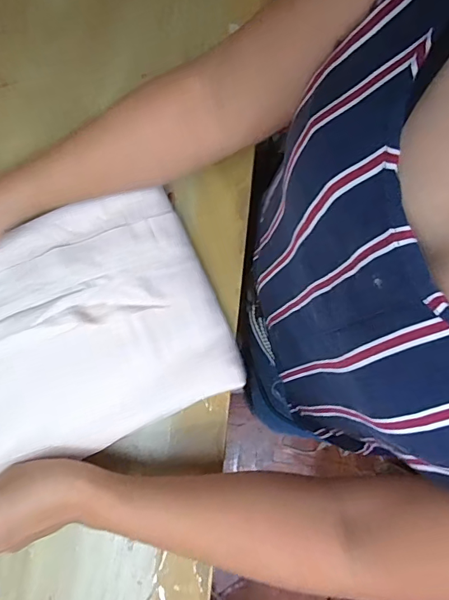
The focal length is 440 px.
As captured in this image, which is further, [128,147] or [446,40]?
[128,147]

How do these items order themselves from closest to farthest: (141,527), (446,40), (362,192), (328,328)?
(446,40)
(362,192)
(328,328)
(141,527)

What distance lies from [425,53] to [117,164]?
23.1 cm

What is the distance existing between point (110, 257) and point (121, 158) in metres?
0.08

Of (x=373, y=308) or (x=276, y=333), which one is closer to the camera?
(x=373, y=308)

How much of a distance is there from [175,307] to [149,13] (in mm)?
330

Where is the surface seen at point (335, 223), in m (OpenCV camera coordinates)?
(0.058, -0.041, 0.238)

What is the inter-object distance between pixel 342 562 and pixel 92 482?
17.5 cm

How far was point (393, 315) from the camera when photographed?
208mm

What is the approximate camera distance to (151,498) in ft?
1.04

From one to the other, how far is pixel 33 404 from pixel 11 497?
2.67 inches

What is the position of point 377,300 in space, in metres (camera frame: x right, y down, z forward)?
(0.072, 0.000, 0.216)

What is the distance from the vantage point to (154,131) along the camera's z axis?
13.01 inches

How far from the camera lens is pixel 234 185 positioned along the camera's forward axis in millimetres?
425

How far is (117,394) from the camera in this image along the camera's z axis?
0.36 metres

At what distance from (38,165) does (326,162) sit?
0.768 ft

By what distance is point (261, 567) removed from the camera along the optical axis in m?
0.28

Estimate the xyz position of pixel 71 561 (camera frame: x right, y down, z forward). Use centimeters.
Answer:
(-12.8, 21.7, 37.3)

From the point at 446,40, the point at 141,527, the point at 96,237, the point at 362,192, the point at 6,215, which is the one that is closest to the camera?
the point at 446,40

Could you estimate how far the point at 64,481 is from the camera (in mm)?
325

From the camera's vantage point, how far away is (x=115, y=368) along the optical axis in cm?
35.8

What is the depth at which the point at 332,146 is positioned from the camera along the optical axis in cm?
21.9

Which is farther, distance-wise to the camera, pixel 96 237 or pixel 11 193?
pixel 96 237
